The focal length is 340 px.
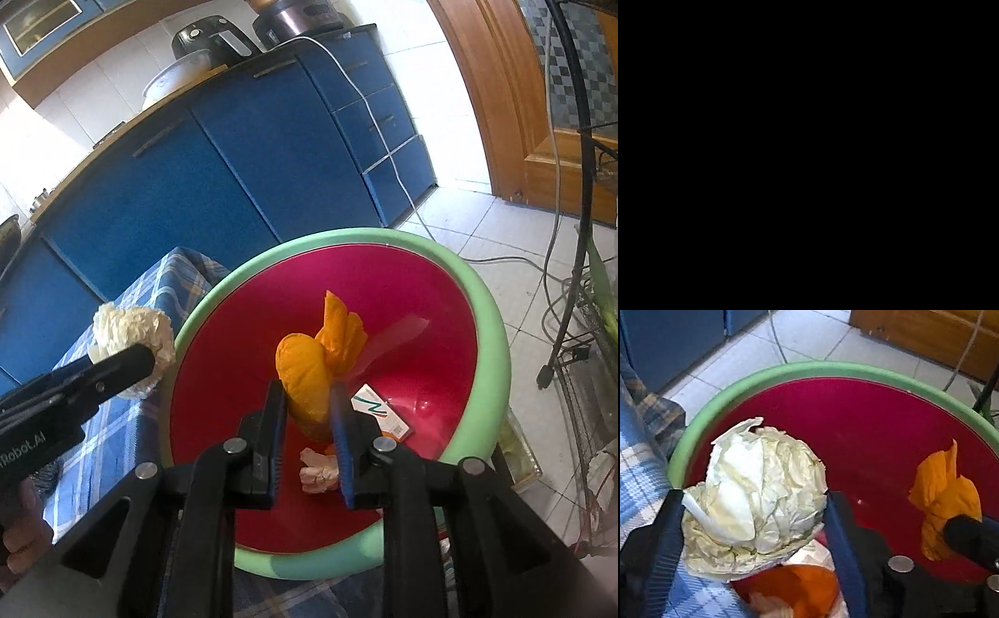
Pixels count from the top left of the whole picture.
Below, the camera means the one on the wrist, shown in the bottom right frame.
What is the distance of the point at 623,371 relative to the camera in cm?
30.1

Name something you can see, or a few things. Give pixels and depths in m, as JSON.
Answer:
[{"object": "red bin", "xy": [767, 379], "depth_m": 0.238}]

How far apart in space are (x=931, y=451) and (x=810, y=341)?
0.964 metres

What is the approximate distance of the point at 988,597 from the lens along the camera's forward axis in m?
0.072

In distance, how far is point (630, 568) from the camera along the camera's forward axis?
0.244ft

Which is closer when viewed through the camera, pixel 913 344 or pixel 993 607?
pixel 993 607

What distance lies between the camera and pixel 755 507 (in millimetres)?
107

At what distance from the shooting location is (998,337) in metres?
0.927

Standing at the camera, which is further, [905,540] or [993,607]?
[905,540]

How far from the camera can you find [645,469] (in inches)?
6.22

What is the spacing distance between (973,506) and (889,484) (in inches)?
7.25

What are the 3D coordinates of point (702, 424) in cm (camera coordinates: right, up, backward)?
(-6.7, 2.4, -20.2)

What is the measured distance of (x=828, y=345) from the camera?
1.145m

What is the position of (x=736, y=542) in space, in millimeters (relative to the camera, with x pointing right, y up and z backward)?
(-23, -26, -108)

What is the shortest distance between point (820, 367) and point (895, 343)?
1.017 metres

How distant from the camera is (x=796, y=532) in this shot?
118 millimetres

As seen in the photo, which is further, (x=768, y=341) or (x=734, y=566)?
(x=768, y=341)

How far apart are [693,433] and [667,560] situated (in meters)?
0.123
